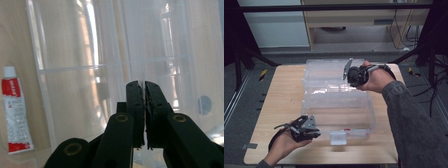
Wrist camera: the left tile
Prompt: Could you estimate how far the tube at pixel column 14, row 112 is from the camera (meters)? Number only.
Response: 0.229

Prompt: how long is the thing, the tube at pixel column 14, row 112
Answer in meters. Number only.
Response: 0.134

